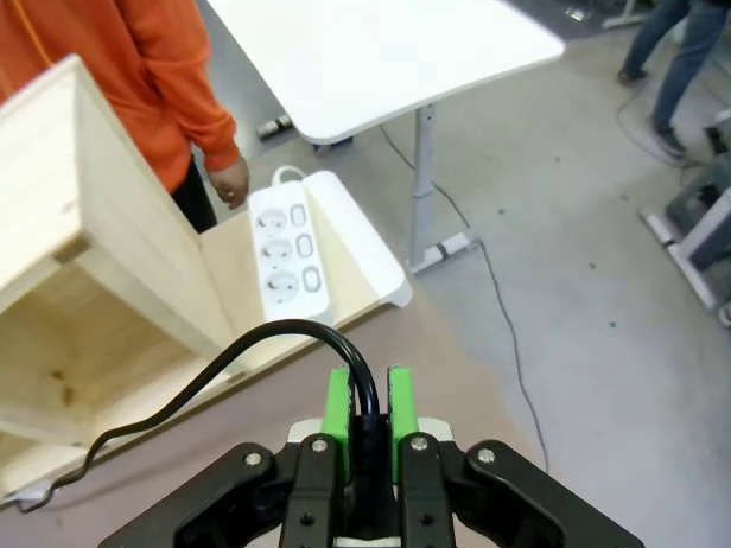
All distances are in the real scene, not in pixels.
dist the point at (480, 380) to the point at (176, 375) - 13.3 in
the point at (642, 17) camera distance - 92.0 in
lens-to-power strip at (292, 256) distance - 17.9 in
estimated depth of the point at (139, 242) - 10.6 in
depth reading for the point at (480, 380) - 18.5 in
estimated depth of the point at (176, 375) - 16.8 in
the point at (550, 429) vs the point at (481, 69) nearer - the point at (481, 69)
